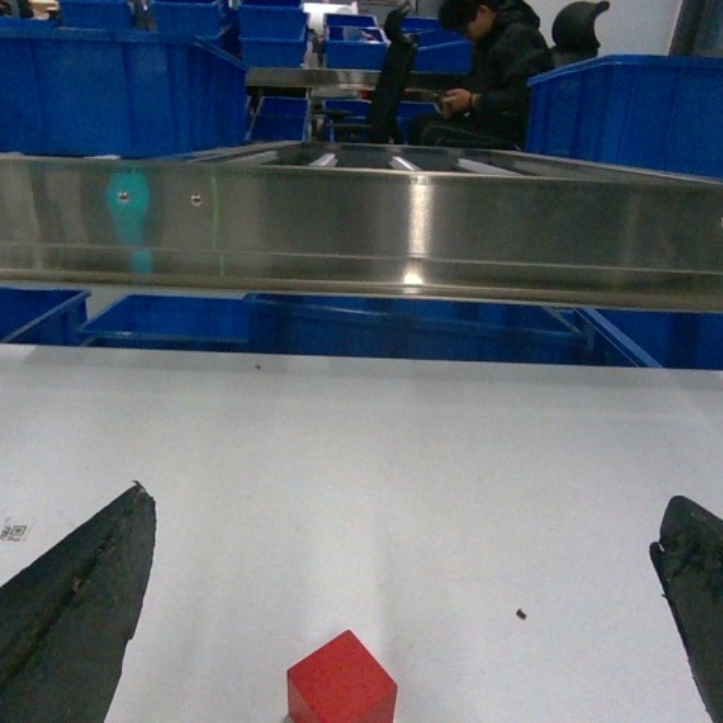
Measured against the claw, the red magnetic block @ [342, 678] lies left.
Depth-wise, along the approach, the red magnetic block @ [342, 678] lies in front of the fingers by 0.077 metres.
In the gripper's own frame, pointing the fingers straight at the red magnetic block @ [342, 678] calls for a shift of 0.013 metres left and 0.164 metres down.
